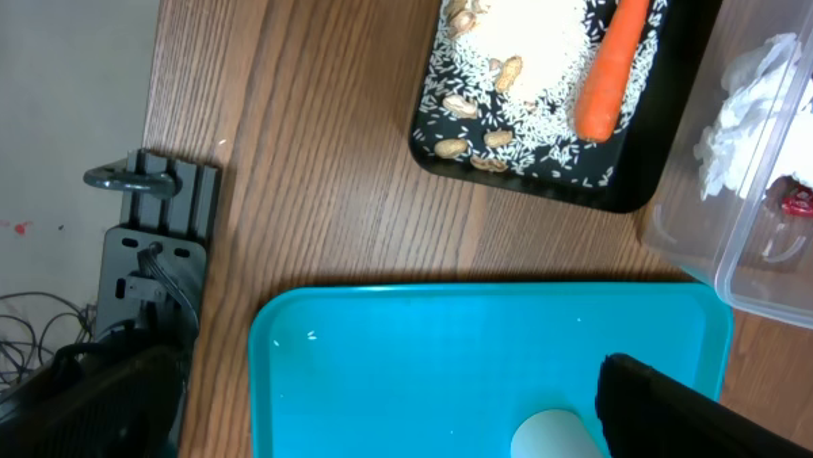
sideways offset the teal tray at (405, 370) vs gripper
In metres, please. 0.013 m right
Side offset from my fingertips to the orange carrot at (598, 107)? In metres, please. 0.148 m right
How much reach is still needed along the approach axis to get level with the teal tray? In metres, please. 0.208 m
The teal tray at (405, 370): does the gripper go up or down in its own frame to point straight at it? down
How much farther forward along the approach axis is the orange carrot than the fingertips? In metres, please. 0.244 m
